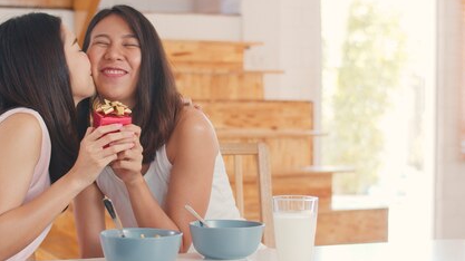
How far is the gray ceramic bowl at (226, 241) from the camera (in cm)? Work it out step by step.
Opposite edges: (192, 239), (261, 239)
Real size ≈ 12.1 cm
Size in the image = 261 - 192 = 69 px
Focal length ≈ 860 px
Depth = focal length × real size / size in the image = 860 × 12.1 / 69 = 150.8 cm
